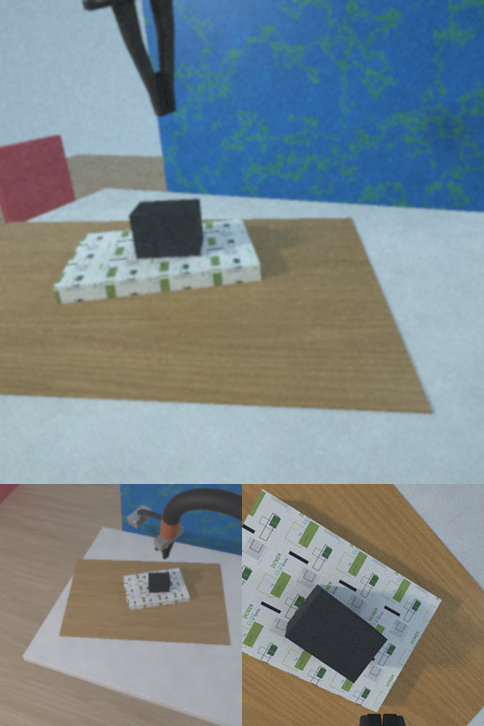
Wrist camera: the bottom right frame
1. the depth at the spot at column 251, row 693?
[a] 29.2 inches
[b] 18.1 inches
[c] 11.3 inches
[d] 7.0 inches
c
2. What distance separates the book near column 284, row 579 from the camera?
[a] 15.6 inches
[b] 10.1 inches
b
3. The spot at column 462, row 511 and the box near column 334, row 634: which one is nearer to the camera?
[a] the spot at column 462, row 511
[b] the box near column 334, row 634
b
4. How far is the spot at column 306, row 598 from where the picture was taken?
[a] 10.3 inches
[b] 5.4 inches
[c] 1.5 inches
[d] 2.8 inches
a
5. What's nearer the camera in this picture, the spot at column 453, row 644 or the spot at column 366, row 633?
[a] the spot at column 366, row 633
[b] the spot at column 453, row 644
a
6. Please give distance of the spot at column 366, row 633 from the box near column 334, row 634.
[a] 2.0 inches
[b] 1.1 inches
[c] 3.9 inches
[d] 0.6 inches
b
